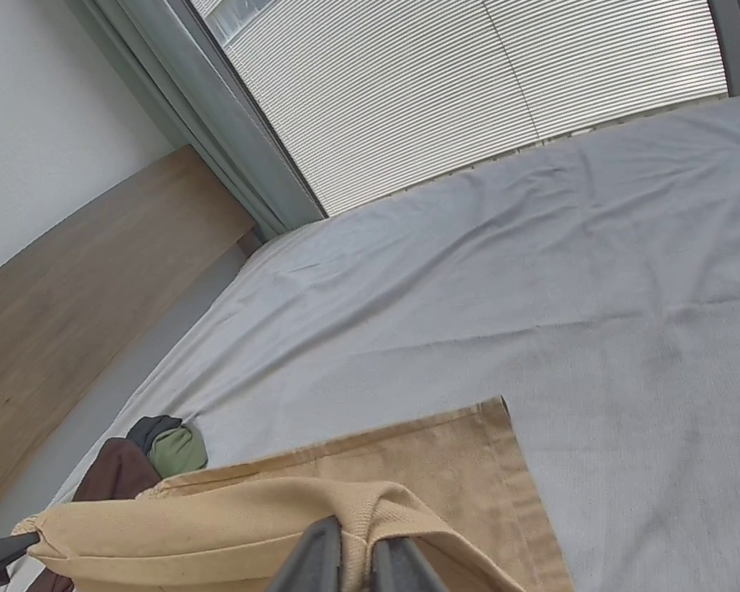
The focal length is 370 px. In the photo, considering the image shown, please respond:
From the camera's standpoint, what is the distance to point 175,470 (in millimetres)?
446

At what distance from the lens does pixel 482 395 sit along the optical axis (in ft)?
1.17

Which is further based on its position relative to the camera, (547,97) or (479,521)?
(547,97)

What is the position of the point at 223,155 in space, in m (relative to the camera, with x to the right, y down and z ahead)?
(-0.497, -0.486, 1.188)

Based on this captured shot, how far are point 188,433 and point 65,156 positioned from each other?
1.00m

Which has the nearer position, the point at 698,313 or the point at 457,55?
the point at 698,313

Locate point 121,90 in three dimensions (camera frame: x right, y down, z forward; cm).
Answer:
(-88.4, -76.0, 109.9)

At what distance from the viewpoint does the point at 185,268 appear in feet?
3.65

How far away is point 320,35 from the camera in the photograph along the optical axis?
980mm

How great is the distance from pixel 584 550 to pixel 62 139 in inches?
57.88

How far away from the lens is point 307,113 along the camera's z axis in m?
1.15

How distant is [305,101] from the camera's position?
1123 millimetres

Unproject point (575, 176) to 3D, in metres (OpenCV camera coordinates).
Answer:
(0.382, -0.226, 0.634)

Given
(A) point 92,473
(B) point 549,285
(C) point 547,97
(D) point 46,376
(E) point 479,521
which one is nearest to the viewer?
(E) point 479,521

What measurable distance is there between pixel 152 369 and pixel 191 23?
1145 mm

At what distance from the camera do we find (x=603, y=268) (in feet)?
1.34

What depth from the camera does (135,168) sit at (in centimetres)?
110.9

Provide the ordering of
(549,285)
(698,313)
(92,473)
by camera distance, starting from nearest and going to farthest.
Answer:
(698,313) → (549,285) → (92,473)

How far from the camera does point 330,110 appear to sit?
111.5cm

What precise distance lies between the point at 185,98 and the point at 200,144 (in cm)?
16.3

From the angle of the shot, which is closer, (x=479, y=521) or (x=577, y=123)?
(x=479, y=521)

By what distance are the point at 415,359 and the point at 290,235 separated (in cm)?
93.0

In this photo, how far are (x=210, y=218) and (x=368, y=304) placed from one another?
876mm
